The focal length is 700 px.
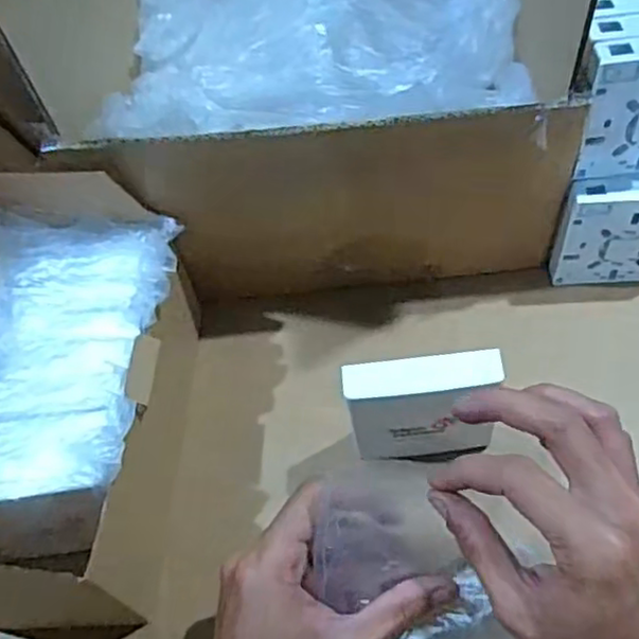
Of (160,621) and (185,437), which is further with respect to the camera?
(185,437)

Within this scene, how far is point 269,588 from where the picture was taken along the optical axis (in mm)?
317

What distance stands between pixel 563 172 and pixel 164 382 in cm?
29.4

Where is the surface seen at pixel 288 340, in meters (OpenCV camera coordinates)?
(-0.020, 0.015, 0.491)

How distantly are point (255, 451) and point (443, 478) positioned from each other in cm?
17.1

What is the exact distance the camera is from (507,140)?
0.407 m

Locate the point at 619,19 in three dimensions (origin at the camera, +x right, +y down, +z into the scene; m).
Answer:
(0.172, -0.172, 0.390)

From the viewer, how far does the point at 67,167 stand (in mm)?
404

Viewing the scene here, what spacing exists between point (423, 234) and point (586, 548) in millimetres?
255

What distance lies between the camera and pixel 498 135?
0.405 metres

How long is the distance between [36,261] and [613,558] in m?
0.340

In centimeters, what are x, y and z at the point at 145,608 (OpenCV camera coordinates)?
(-9.6, 16.2, 40.4)

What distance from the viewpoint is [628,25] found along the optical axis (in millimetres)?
387

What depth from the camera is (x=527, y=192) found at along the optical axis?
17.38 inches

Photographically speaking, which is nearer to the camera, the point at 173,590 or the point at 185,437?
the point at 173,590

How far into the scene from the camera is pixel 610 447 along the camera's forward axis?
0.292 metres

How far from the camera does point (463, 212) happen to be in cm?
45.5

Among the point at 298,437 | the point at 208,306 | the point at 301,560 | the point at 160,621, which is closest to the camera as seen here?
the point at 301,560

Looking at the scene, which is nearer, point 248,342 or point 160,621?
point 160,621

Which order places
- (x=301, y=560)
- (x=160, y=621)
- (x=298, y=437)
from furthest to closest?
(x=298, y=437) > (x=160, y=621) > (x=301, y=560)

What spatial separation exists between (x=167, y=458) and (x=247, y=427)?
5.2cm

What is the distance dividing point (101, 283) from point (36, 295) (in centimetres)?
3.6

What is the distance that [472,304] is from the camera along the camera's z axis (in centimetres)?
49.0
